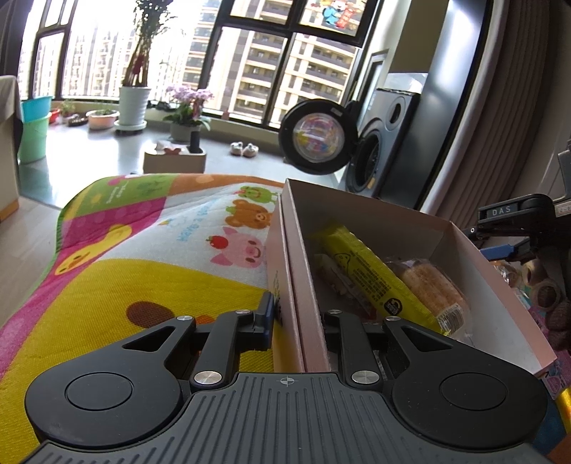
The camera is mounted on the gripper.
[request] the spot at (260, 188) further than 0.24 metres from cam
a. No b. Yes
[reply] b
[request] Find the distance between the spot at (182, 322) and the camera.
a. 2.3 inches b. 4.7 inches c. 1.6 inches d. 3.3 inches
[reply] d
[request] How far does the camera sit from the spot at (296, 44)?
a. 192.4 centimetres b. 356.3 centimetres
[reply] a
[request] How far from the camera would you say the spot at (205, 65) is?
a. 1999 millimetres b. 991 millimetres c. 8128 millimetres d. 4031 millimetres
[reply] a
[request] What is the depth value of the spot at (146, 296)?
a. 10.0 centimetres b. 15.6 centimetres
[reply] b
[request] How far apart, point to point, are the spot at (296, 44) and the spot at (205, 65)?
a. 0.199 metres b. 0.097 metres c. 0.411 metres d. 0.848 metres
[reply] d
